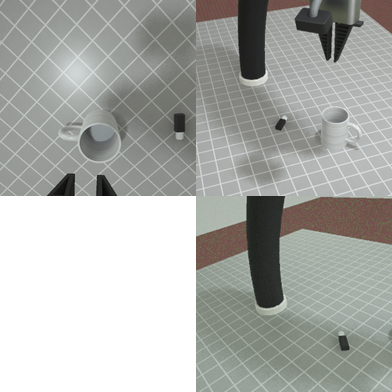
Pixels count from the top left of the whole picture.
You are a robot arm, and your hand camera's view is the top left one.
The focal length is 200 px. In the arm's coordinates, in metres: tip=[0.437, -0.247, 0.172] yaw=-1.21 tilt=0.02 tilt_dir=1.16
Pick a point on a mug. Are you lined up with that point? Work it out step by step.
Mug: pixel (96, 136)
Going straight down, the gripper lands at: (97, 99)
Error right in the image ~ 0.002 m
Error up in the image ~ -0.071 m
Image right, in the arm's axes = (cos(yaw), sin(yaw)) = (cos(-1.21), sin(-1.21)) = (0.353, -0.936)
Image up, in the arm's axes = (-sin(yaw), cos(yaw)) = (0.936, 0.353)
Move = error right * image right + error up * image up = 0.002 * (0.353, -0.936) + (-0.071) * (0.936, 0.353) = (-0.066, -0.027) m
Target = tip + move = (0.437, -0.247) + (-0.066, -0.027) = (0.371, -0.274) m
Distance to move = sqrt((-0.066)**2 + (-0.027)**2) = 0.071 m
Lined up (within 0.02 m)? 0.071 >= 0.02, so no
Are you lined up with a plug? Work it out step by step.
Plug: pixel (179, 125)
Going straight down, the gripper lands at: (97, 99)
Error right in the image ~ 0.152 m
Error up in the image ~ -0.037 m
Image right, in the arm's axes = (cos(yaw), sin(yaw)) = (cos(-1.21), sin(-1.21)) = (0.353, -0.936)
Image up, in the arm's axes = (-sin(yaw), cos(yaw)) = (0.936, 0.353)
Move = error right * image right + error up * image up = 0.152 * (0.353, -0.936) + (-0.037) * (0.936, 0.353) = (0.019, -0.155) m
Target = tip + move = (0.437, -0.247) + (0.019, -0.155) = (0.456, -0.402) m
Distance to move = sqrt(0.019**2 + (-0.155)**2) = 0.156 m
Lined up (within 0.02 m)? 0.156 >= 0.02, so no
